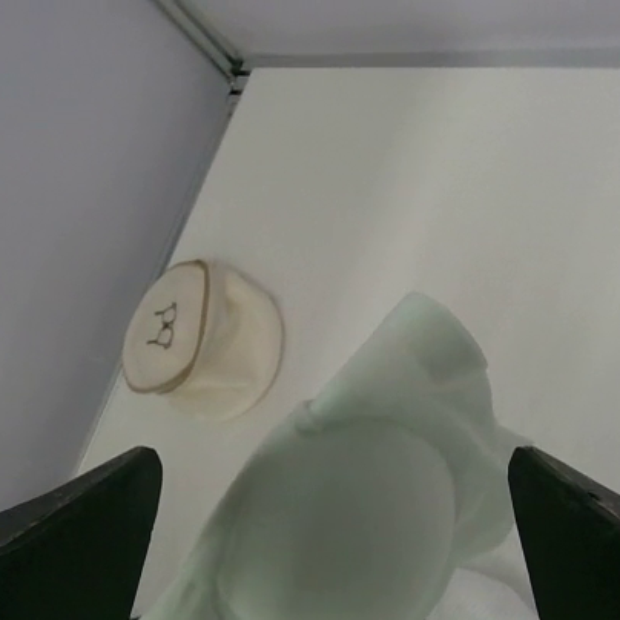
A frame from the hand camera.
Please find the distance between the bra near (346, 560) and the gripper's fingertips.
Approx. 4.4 centimeters
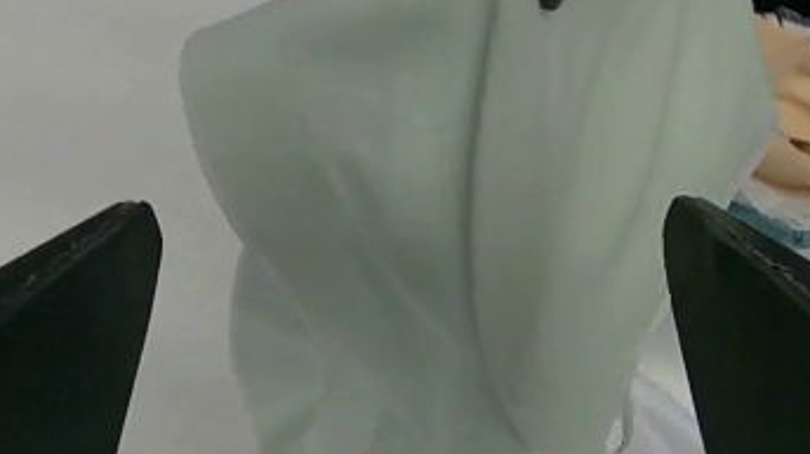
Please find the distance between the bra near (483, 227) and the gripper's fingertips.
Approx. 1.3 centimeters
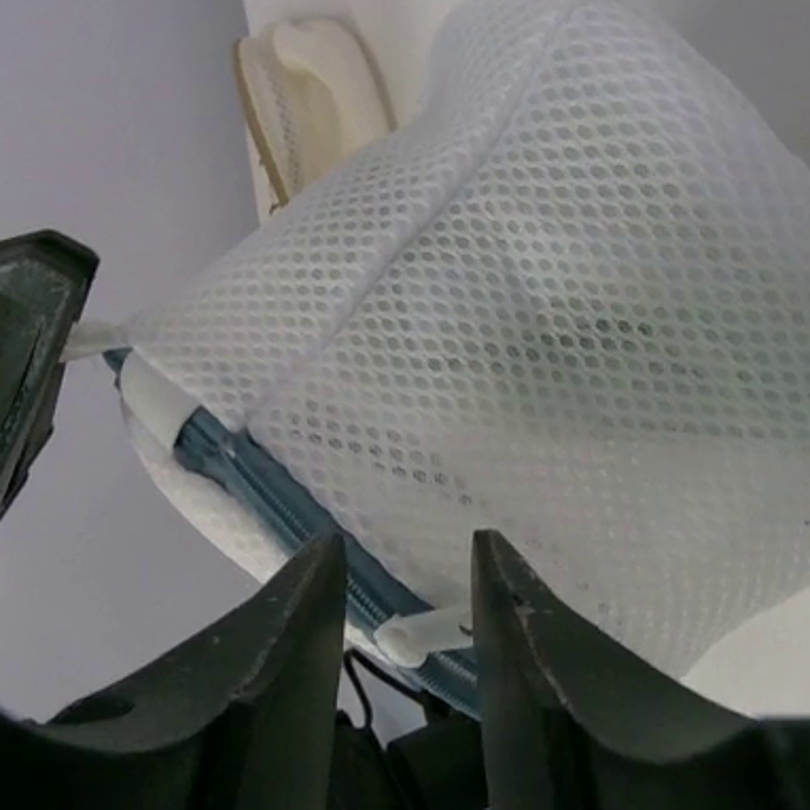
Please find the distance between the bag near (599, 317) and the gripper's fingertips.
Approx. 6.2 centimeters
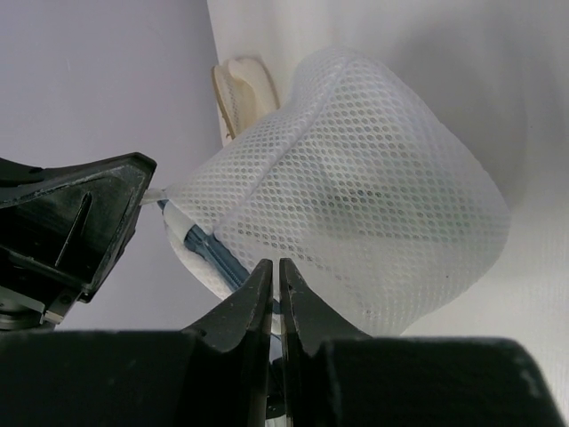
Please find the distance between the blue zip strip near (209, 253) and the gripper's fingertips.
Approx. 3.8 centimeters
